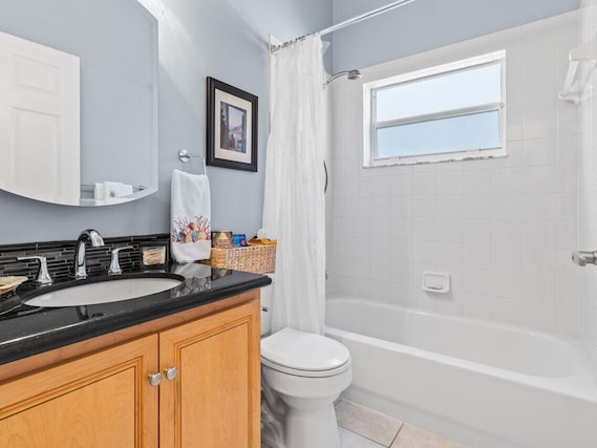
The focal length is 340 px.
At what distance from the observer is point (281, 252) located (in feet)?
5.95

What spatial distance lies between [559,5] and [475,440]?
7.82ft

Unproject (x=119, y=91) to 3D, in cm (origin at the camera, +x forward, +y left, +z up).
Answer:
(136, 73, 53)

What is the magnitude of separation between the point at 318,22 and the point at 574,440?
9.44 feet

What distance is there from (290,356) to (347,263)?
4.59 feet

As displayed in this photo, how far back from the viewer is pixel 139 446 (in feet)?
2.59

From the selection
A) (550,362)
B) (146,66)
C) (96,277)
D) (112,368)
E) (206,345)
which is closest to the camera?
(112,368)

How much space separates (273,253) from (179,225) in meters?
0.55

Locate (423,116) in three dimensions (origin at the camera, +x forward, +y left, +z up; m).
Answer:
(2.52, -0.90, 0.78)

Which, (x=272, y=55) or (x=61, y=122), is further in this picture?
(x=272, y=55)

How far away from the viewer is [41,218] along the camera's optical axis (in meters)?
1.14

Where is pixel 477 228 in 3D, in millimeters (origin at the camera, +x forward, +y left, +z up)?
(2258, -1154, -27)

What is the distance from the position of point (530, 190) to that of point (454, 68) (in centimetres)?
95

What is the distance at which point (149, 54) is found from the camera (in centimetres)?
146

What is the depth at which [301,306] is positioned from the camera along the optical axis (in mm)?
1798

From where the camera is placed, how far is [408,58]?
2.49 meters

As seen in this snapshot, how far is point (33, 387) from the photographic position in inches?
24.3

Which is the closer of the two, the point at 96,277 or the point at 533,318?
the point at 96,277

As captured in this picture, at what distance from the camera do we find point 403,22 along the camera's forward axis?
8.22 ft

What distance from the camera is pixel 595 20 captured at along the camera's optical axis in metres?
1.57

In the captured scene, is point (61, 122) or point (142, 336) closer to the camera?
point (142, 336)

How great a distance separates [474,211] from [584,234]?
569 mm

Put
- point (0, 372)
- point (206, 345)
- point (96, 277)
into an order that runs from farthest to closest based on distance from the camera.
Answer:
point (96, 277) > point (206, 345) > point (0, 372)
